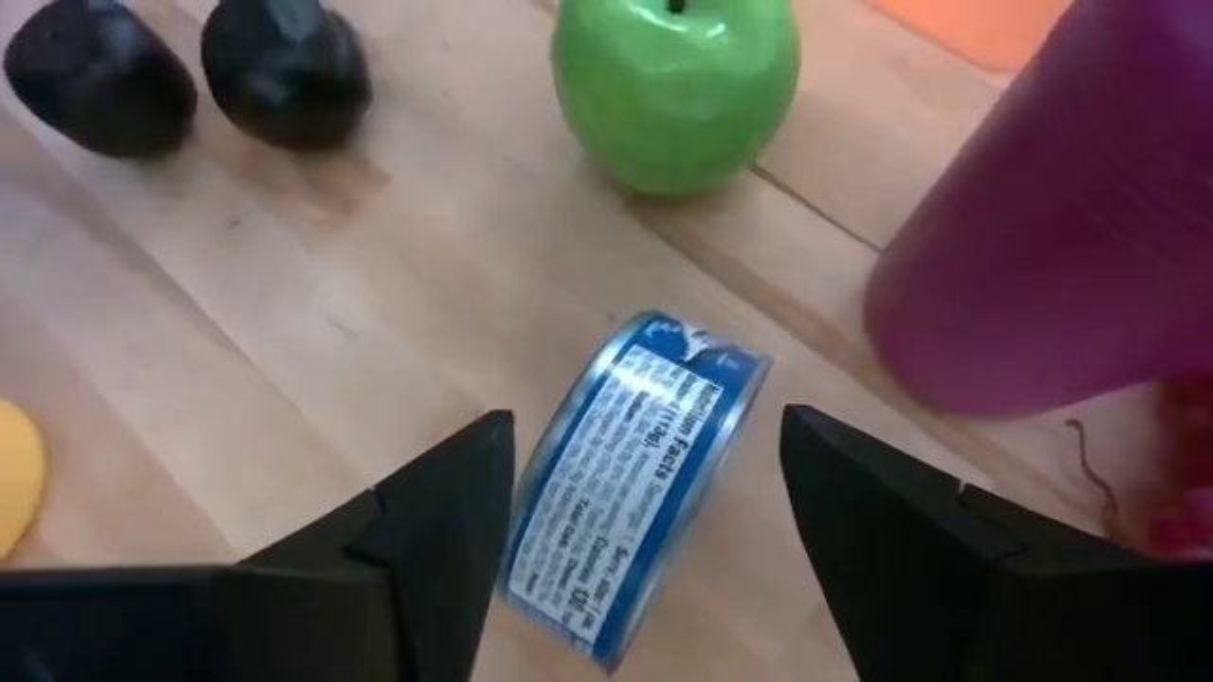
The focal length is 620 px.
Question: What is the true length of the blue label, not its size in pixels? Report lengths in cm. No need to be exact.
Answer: My estimate is 7 cm.

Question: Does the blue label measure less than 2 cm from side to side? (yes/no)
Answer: no

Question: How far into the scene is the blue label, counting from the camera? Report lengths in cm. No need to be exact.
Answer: Somewhere near 12 cm.

